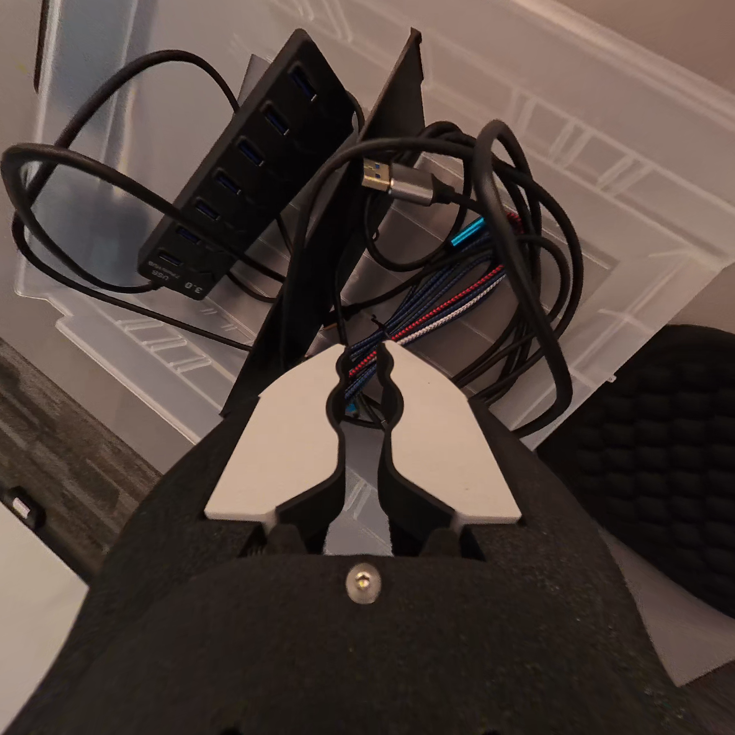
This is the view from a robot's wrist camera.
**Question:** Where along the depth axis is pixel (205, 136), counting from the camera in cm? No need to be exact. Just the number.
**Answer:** 23

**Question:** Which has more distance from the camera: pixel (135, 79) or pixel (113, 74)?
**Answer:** pixel (135, 79)

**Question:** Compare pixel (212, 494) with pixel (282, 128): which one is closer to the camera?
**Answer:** pixel (212, 494)

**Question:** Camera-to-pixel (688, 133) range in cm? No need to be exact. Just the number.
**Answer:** 9

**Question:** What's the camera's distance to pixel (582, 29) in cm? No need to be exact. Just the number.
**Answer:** 8

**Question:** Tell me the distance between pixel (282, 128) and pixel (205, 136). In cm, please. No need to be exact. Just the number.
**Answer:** 11

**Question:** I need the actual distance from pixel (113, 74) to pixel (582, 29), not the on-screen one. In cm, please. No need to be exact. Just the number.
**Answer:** 21

